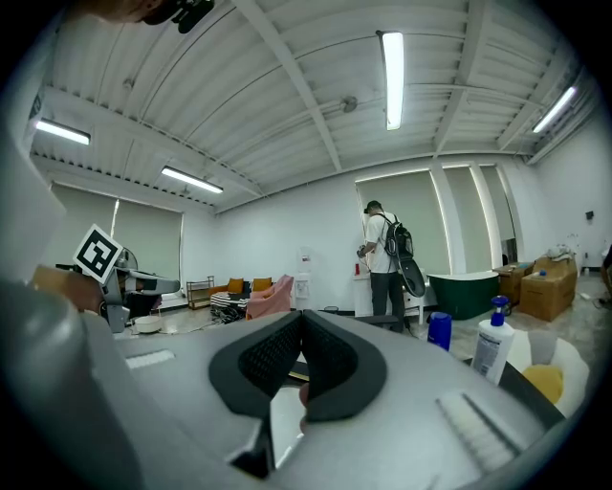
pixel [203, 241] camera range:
3.6 metres
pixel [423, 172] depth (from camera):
2.1 metres
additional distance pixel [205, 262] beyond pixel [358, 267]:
1.3 metres
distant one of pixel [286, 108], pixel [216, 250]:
Pixel [216, 250]
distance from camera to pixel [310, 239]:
2.8 metres
